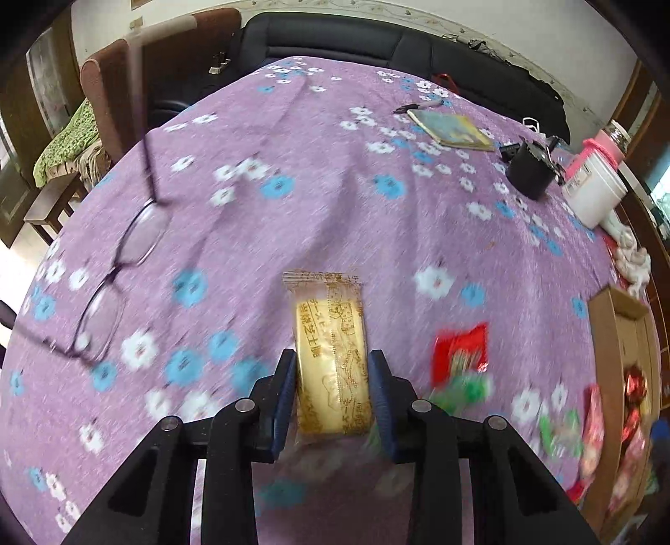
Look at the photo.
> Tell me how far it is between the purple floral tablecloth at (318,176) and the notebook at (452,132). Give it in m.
0.214 metres.
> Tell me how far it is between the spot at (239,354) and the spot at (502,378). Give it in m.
0.161 metres.
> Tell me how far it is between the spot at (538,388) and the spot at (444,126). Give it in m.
0.312 metres.
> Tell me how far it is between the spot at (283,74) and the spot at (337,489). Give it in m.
0.497 metres.
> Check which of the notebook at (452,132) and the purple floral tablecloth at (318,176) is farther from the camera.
The notebook.
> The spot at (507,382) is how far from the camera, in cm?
13.1 centimetres.
